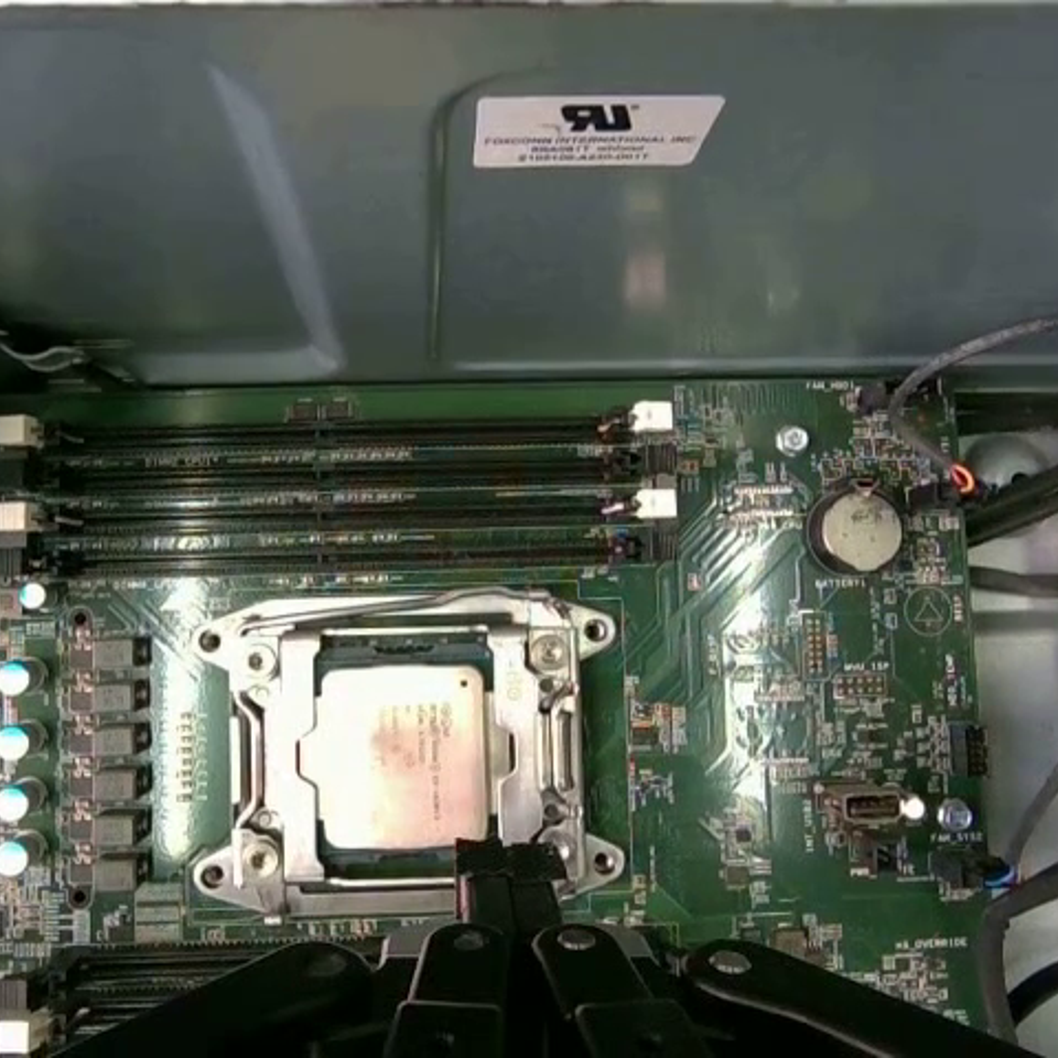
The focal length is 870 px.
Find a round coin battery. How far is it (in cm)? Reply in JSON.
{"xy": [856, 530], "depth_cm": 21.3}
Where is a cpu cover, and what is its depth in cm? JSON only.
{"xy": [278, 772], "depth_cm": 20.4}
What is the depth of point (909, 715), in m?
0.216
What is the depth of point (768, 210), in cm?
13.3
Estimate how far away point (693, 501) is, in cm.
21.9
